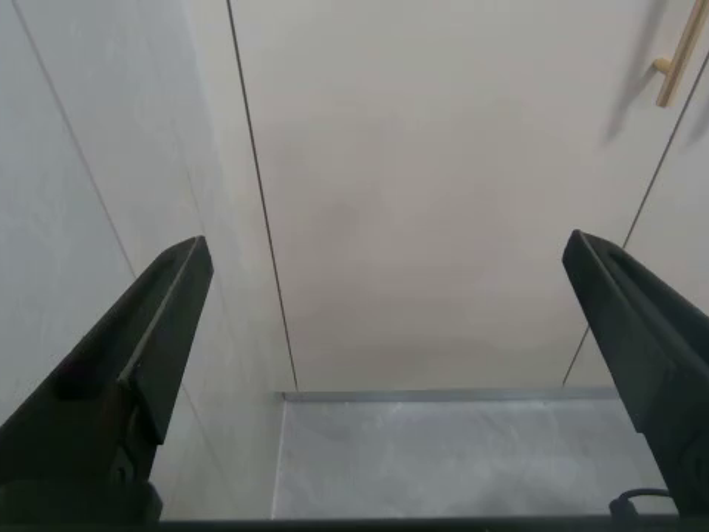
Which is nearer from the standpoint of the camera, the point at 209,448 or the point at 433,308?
the point at 209,448

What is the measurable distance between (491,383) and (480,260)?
0.277 metres

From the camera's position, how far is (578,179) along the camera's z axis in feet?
1.645

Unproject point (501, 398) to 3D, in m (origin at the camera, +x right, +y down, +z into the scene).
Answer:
(0.243, 0.219, 0.789)

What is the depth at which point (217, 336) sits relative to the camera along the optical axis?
478 millimetres

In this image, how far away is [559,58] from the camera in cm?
41.8

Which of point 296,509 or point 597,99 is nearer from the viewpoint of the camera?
point 597,99

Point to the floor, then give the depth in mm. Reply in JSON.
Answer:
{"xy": [446, 458], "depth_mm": 718}

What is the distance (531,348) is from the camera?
68.7 cm

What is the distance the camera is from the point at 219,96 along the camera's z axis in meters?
0.455

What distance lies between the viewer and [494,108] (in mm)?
450

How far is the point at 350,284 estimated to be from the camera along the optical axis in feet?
2.001

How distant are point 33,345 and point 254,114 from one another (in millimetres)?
316

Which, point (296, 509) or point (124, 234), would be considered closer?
point (124, 234)

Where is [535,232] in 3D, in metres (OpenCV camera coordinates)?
(0.206, -0.038, 0.546)

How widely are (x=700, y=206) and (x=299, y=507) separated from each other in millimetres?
634

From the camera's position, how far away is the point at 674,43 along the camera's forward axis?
41.2cm

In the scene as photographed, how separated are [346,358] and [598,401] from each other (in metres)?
0.435
